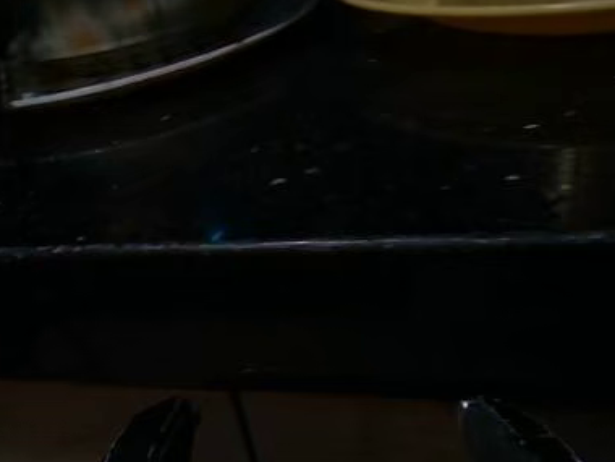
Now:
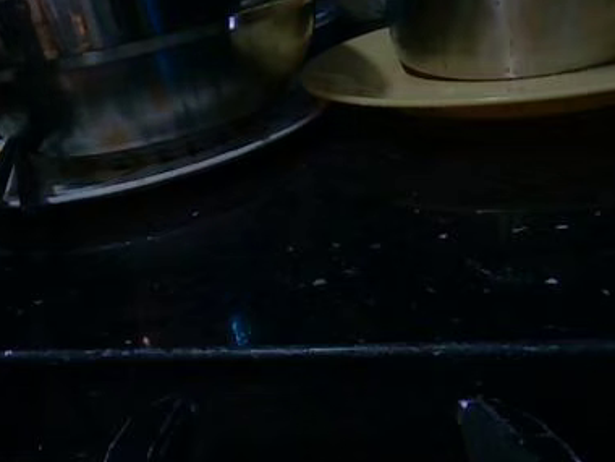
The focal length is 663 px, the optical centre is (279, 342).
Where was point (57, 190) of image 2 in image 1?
[25, 97]
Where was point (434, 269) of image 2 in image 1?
[401, 168]
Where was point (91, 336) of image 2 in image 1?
[50, 236]
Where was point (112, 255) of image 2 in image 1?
[79, 160]
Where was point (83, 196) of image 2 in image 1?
[49, 100]
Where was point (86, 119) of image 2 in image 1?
[53, 18]
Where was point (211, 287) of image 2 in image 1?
[175, 188]
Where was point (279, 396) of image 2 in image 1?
[238, 295]
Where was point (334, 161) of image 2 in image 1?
[312, 67]
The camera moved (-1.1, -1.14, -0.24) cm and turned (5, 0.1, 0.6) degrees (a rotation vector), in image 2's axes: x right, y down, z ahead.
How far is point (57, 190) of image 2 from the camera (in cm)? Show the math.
Match in image 1: (25, 97)
Lens distortion: small
Without the rotation = (25, 97) rotated by (-5, -0.1, -0.6) degrees = (28, 163)
Shift in x = 28 − 57 = -29 px
Pixels from centre = 28 − 279 = -251 px
Depth = (focal length × move right − pixels from centre × move ahead) / shift = (663 × (-1.1) − (-251) × (-0.24)) / (-29) = (-729.3 − 60.24) / (-29) = -789.54 / (-29) = 27.2 cm
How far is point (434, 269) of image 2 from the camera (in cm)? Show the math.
Match in image 1: (401, 168)
Lens distortion: small
Without the rotation = (401, 168) rotated by (-5, -0.1, -0.6) degrees = (396, 227)
Shift in y = 227 − 269 = -42 px
Pixels from centre = 227 − 342 = -115 px
Depth = (focal length × move down − pixels from centre × move ahead) / shift = (663 × (-1.14) − (-115) × (-0.24)) / (-42) = (-755.82 − 27.6) / (-42) = -783.42 / (-42) = 18.7 cm
